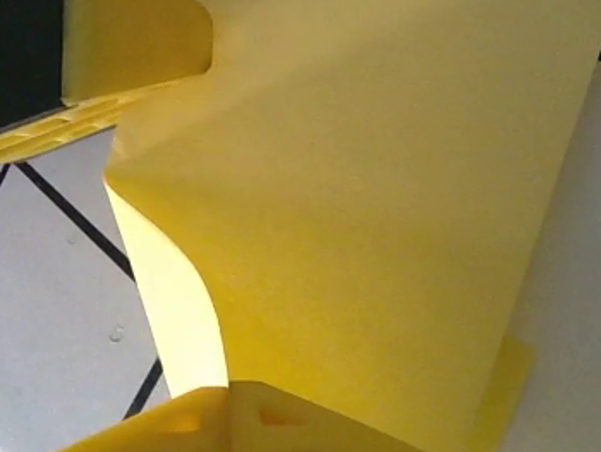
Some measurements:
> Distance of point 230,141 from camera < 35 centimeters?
yes
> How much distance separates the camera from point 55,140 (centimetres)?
approx. 15.5 centimeters
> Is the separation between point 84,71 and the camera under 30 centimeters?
yes
